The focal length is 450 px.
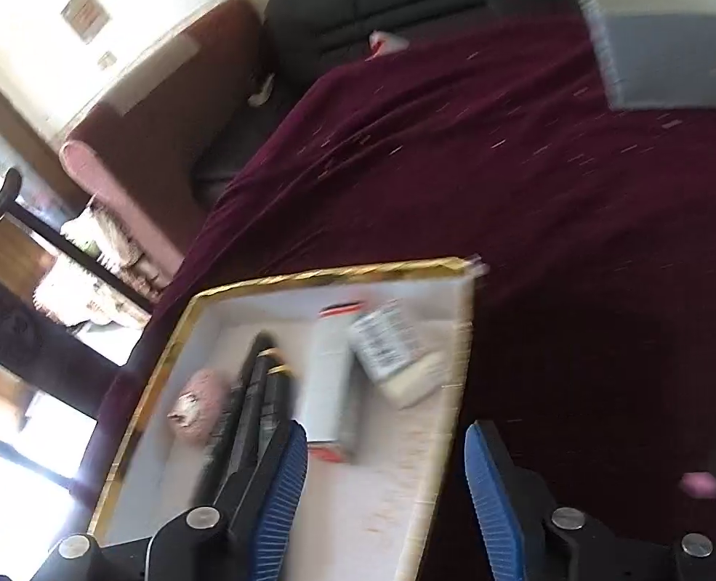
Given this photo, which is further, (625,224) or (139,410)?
(139,410)

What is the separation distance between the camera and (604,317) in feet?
0.695

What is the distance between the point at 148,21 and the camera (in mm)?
1682

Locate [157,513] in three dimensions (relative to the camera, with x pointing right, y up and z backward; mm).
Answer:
(-147, -157, -271)

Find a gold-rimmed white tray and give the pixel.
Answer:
[450,383]

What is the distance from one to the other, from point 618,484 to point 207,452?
24.0 cm

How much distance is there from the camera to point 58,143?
8.292 feet

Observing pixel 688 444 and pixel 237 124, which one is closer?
pixel 688 444

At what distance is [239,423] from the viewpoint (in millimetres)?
275

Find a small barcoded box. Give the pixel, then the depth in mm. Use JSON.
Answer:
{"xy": [395, 346], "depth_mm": 223}

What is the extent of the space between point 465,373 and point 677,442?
0.117m

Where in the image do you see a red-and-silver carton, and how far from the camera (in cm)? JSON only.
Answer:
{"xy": [330, 383], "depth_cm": 23.8}

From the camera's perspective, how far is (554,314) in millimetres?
228

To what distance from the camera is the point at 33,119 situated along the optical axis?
240.7 cm

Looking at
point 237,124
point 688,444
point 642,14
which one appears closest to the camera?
point 688,444

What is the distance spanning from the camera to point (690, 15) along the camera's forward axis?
7.88 inches

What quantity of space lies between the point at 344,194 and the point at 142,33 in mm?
2076

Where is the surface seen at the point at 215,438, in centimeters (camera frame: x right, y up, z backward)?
(-9.4, -9.5, -27.2)

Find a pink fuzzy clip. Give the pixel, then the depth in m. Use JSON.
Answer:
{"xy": [203, 404], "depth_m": 0.280}

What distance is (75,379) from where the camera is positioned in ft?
2.063

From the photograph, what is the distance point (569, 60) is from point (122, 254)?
1.441m
